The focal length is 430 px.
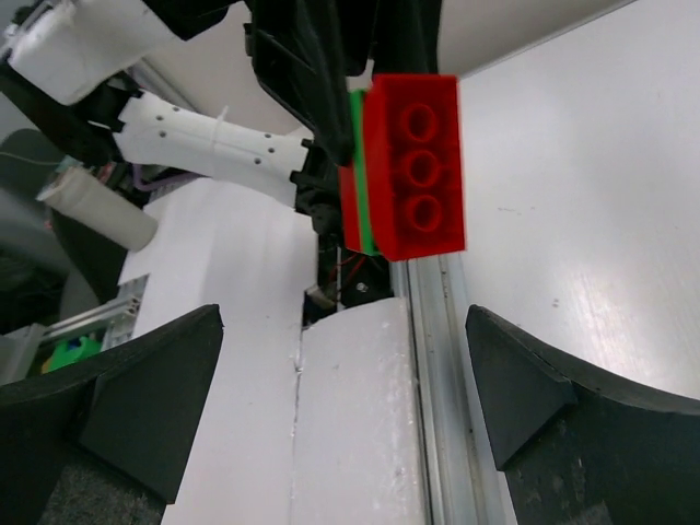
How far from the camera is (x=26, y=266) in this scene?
254.1cm

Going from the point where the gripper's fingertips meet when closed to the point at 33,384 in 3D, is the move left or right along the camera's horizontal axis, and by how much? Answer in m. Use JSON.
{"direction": "left", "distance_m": 0.055}

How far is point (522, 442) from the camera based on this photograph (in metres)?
0.10

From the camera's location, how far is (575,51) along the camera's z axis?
1.827 feet

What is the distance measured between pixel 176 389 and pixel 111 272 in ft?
5.20

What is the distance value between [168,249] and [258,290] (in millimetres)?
288

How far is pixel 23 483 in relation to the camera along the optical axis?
0.06 metres

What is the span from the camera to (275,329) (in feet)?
1.90

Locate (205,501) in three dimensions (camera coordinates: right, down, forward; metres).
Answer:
(-0.181, 0.284, 0.498)

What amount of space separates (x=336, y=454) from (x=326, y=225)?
244 millimetres

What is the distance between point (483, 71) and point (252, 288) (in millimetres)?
470

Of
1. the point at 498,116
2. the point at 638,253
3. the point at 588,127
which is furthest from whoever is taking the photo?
the point at 498,116

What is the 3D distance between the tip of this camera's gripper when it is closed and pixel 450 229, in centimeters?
5.1

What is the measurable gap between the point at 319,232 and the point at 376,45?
301mm

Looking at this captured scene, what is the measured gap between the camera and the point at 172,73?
691 mm

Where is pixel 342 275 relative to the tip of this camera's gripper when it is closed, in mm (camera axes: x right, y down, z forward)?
(-16, 1, 402)

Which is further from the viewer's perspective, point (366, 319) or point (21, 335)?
point (21, 335)

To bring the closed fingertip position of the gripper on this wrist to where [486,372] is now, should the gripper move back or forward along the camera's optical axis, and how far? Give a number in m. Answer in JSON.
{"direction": "back", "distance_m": 0.023}

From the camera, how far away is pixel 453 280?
1.582 ft

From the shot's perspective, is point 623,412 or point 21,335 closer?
point 623,412

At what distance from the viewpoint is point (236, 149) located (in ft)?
1.48

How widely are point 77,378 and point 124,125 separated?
42.9cm

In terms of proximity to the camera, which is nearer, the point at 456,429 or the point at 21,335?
the point at 456,429

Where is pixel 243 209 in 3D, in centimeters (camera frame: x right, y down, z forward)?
(-20.5, -8.8, 75.7)

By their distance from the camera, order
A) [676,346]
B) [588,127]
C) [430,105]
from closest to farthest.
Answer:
[430,105] < [676,346] < [588,127]

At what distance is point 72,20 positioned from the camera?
0.33 metres

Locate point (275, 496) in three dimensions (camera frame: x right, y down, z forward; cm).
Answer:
(-9.1, 25.4, 45.7)
